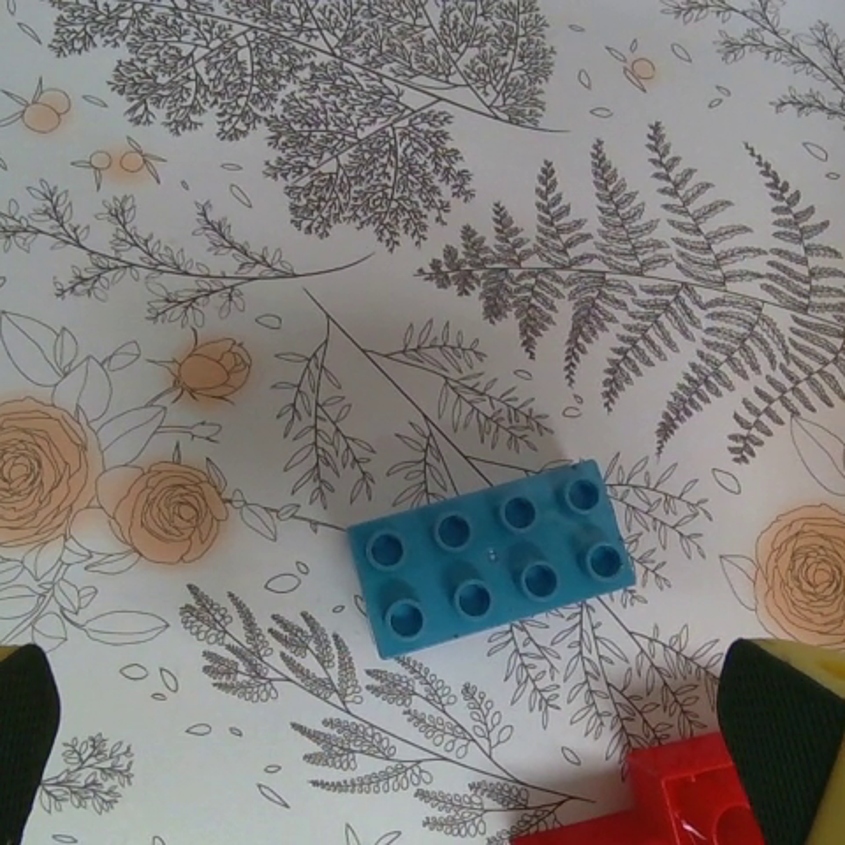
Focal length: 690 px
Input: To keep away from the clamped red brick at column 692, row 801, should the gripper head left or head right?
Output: Left
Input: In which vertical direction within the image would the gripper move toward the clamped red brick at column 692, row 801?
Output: Down
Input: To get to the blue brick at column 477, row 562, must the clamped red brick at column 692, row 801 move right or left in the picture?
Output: Left
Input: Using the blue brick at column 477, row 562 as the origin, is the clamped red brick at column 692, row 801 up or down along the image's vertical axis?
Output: Down
